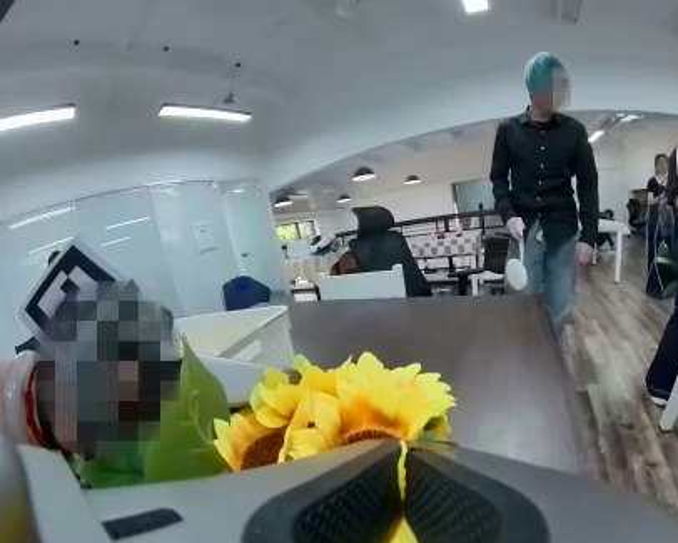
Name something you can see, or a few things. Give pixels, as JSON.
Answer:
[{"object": "blooms", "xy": [341, 410]}]

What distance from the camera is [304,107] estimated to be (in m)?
4.102

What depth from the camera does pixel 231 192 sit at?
4.419 meters

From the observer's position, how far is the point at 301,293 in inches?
198.46

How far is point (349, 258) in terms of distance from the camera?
11.847 ft

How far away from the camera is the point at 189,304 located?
3.738 meters

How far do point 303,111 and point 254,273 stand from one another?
291.3 cm

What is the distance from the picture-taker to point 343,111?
3725 millimetres

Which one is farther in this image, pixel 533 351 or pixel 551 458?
pixel 533 351

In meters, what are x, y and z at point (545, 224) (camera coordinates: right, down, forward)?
(0.904, -0.250, 0.898)

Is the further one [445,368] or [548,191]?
[548,191]

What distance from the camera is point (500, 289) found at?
7.600 ft

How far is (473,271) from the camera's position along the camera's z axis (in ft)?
4.466

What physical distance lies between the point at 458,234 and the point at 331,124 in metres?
2.887

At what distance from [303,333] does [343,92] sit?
13.609 feet

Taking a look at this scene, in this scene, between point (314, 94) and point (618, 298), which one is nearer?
point (618, 298)

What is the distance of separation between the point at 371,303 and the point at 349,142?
363.5cm

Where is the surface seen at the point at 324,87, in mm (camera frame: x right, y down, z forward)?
(-350, -2944, 3775)
